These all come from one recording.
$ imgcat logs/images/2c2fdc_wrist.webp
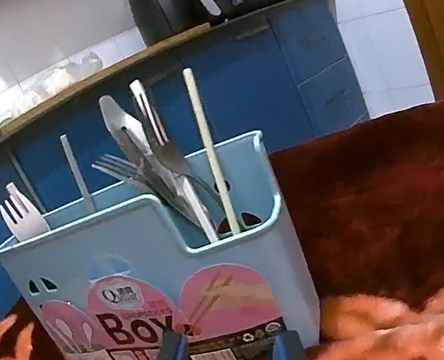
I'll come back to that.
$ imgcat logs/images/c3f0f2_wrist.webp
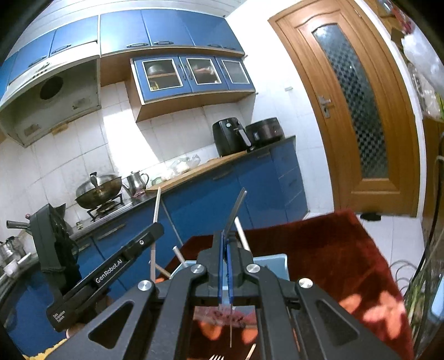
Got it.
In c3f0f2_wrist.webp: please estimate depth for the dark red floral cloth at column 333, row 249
approx. 30.3 centimetres
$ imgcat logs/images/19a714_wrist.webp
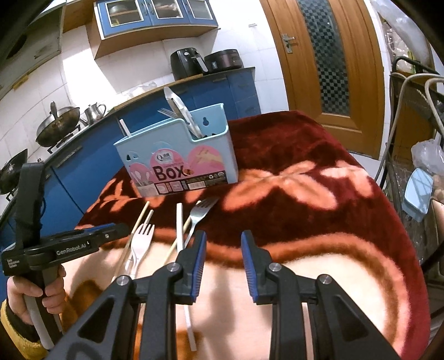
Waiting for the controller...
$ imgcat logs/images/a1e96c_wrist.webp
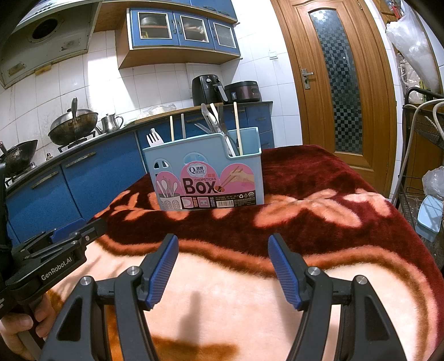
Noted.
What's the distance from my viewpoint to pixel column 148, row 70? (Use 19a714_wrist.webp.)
approx. 102.9 centimetres
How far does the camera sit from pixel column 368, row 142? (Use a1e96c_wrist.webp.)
approx. 100.7 centimetres
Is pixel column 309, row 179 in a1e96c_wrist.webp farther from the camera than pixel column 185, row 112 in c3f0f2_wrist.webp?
no
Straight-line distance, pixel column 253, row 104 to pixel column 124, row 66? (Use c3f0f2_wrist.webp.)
approx. 124.7 centimetres
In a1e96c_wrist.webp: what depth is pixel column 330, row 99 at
approx. 110.4 centimetres
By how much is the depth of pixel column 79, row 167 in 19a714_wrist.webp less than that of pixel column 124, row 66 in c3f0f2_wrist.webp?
25.8 centimetres
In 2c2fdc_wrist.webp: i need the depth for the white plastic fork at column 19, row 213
approx. 29.1 centimetres
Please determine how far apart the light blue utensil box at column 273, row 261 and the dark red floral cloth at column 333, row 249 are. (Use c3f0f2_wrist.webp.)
approx. 18.1 centimetres
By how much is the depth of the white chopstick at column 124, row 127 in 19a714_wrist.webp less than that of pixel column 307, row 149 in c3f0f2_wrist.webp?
107.6 centimetres
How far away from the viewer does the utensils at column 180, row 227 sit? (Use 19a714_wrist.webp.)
approx. 18.8 centimetres
